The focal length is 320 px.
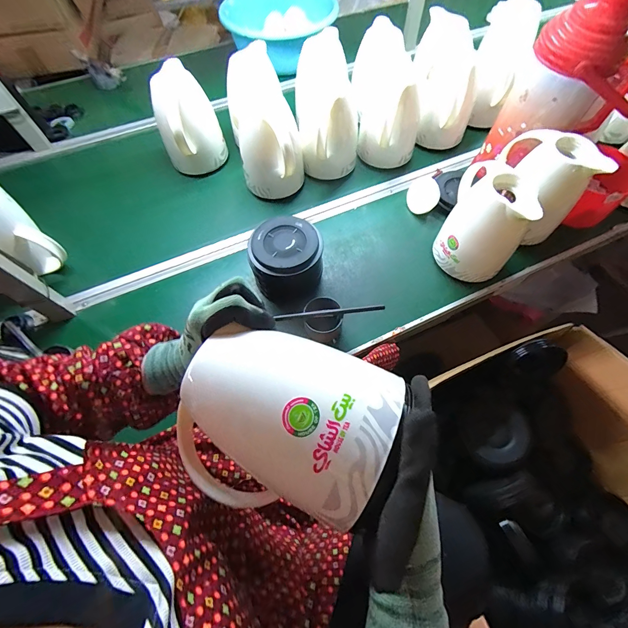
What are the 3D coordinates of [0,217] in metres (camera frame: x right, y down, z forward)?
(-0.548, -0.171, 0.570)

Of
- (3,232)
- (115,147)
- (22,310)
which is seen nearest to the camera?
(3,232)

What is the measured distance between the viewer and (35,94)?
903 mm

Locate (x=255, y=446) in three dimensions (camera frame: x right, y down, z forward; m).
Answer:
(-0.058, 0.132, 0.324)

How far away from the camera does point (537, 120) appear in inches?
25.87

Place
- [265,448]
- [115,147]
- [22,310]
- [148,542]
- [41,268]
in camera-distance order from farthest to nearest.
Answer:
[115,147] → [41,268] → [22,310] → [265,448] → [148,542]

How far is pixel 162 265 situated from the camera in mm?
716

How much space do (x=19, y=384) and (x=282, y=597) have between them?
1.198 feet

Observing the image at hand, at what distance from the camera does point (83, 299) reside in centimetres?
67.6

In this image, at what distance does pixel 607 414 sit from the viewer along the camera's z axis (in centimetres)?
80.1

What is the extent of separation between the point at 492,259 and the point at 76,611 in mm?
729

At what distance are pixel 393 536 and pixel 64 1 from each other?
123.8 cm

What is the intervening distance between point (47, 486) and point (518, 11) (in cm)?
140.2

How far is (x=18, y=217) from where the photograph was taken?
23.92 inches

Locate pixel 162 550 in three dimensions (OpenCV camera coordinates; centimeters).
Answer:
(-11.4, 17.8, 24.9)

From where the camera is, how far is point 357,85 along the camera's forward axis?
2.996 ft

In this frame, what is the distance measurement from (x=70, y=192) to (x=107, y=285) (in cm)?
32.0

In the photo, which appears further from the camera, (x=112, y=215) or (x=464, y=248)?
(x=112, y=215)

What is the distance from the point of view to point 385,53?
2.826 ft

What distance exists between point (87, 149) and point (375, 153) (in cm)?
73.5

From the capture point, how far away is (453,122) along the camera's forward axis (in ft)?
2.647

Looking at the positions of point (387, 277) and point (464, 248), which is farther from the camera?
point (387, 277)

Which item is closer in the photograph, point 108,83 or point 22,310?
point 22,310
